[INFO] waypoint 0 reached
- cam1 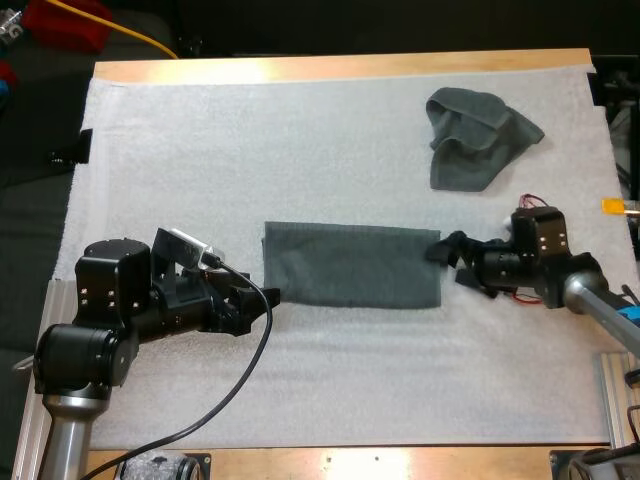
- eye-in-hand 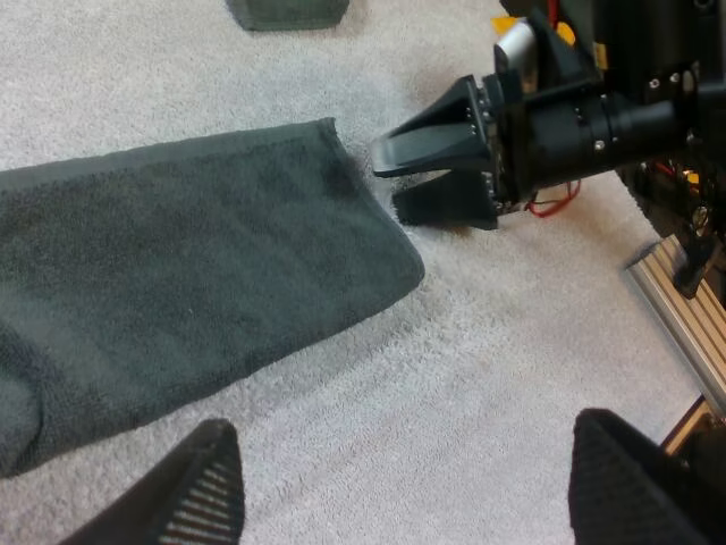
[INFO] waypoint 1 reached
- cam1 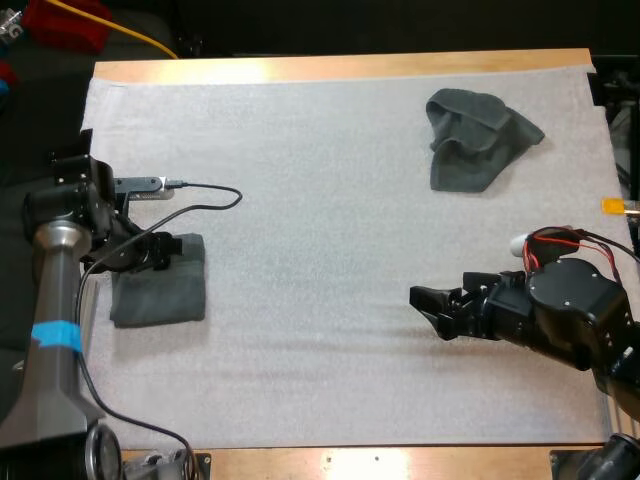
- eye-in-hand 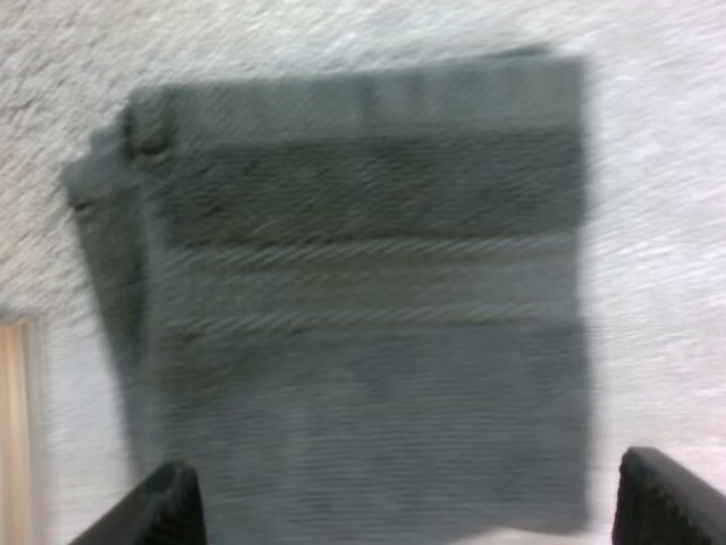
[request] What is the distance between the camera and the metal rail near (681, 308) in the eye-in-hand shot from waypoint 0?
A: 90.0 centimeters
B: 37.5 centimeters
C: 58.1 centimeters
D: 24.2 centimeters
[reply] C: 58.1 centimeters
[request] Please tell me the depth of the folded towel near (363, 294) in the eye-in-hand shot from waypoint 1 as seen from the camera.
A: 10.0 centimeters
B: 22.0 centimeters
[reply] B: 22.0 centimeters
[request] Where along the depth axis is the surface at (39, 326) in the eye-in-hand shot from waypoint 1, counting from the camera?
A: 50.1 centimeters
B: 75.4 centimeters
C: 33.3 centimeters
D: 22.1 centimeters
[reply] D: 22.1 centimeters
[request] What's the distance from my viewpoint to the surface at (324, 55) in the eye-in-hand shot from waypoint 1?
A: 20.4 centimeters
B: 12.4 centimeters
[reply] A: 20.4 centimeters
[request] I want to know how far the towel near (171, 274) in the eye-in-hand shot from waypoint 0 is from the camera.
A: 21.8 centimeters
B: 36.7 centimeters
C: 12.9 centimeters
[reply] B: 36.7 centimeters
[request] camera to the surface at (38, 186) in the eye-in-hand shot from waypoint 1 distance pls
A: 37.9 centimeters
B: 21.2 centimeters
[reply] B: 21.2 centimeters
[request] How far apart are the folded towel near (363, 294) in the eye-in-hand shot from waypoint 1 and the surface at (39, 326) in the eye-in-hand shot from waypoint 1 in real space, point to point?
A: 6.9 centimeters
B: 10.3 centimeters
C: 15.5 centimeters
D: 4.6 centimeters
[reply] B: 10.3 centimeters
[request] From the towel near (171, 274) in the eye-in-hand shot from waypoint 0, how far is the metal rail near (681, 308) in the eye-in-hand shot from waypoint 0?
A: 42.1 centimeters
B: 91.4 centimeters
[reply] A: 42.1 centimeters
